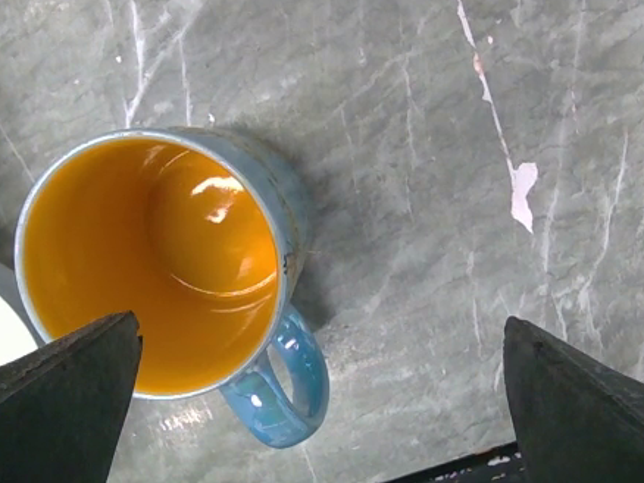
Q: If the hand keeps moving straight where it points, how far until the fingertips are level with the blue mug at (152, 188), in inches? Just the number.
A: 5.0
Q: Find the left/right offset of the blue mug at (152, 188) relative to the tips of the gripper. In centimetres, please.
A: left: 8.4
